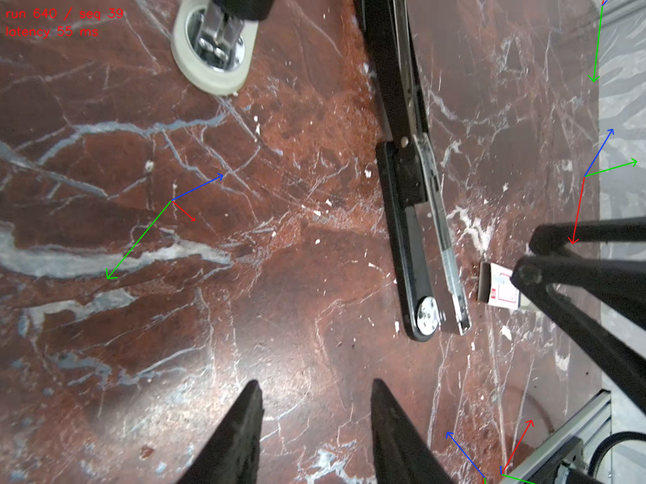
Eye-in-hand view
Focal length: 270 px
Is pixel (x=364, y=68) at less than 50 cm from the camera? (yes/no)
yes
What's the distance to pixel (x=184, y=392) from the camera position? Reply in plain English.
Roughly 13.1 cm from the viewpoint.
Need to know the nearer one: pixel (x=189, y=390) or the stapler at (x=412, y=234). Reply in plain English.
That would be pixel (x=189, y=390).
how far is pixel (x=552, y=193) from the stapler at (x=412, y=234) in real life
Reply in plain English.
My estimate is 34.1 cm.
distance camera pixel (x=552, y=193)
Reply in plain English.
It's 41.2 cm away.
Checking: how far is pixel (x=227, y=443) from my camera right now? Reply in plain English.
It's about 6.6 cm away.
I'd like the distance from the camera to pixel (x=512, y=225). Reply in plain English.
Somewhere near 33.5 cm.
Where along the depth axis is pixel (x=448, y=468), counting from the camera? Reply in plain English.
It's 25.4 cm away.
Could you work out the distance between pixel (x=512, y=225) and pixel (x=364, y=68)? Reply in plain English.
The distance is about 25.9 cm.
